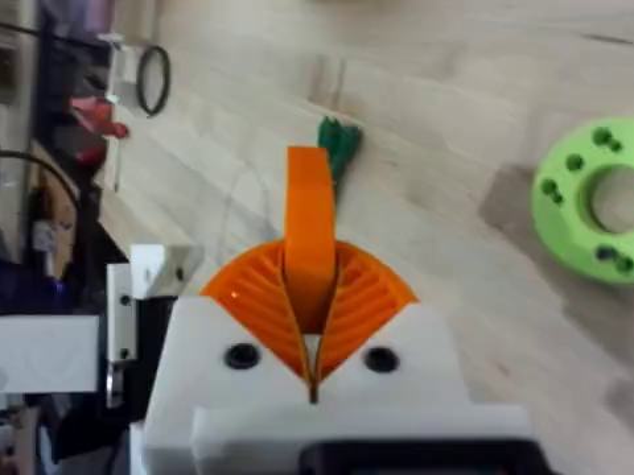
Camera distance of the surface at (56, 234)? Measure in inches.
Roughly 56.6 in
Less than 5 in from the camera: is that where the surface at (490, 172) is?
No
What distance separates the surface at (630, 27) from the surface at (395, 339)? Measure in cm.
Roughly 25.4 cm
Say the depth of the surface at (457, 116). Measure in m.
Roughly 0.359 m
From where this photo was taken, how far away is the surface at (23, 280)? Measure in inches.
Roughly 40.5 in
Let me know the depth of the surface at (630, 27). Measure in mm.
Roughly 278 mm
